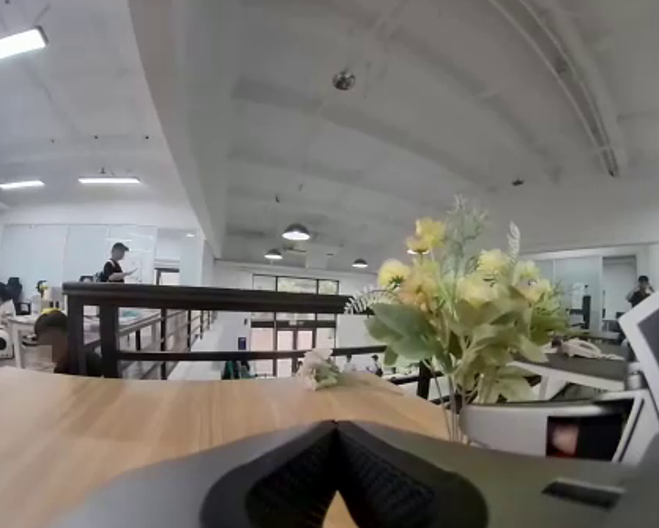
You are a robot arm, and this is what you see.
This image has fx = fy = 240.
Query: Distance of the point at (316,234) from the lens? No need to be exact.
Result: 19 ft from the camera.
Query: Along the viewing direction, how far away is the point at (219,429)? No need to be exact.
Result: Approximately 1 ft.
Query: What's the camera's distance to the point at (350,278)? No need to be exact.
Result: Roughly 19 ft.
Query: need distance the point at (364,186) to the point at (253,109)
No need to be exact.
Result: About 9 ft apart.
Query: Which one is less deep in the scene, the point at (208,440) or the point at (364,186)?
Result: The point at (208,440) is nearer the lens.
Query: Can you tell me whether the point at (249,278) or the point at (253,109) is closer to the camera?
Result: The point at (253,109) sits closer.
